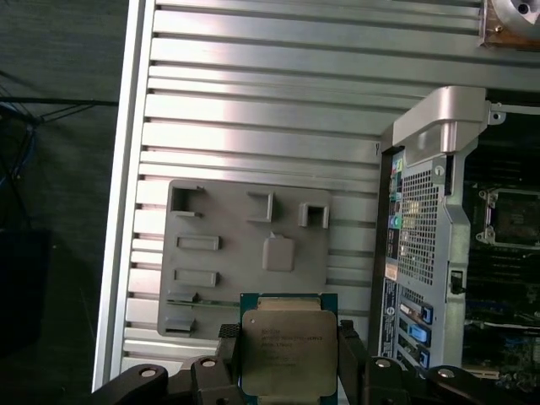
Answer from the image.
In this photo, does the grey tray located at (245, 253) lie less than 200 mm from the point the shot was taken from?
No
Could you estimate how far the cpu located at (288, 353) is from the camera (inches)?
5.8 in
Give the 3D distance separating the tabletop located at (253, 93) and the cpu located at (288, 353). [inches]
15.1 in
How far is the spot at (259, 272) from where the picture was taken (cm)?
44.3 cm
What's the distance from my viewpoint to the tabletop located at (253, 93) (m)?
0.461 m
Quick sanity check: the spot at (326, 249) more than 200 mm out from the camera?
Yes
